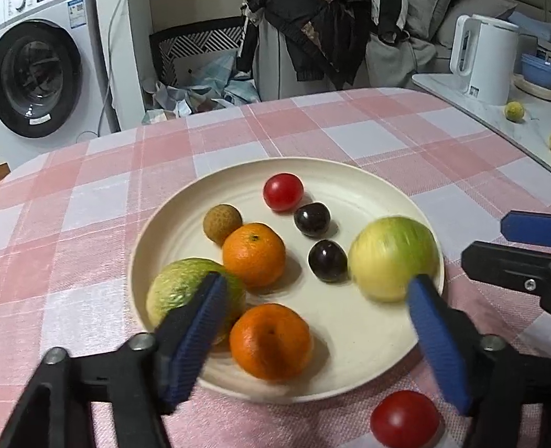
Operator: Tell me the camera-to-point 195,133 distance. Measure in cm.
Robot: approximately 37.5 centimeters
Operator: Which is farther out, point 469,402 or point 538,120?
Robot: point 538,120
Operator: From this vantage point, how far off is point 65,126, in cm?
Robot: approximately 104.3 centimeters
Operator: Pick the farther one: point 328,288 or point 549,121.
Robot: point 549,121
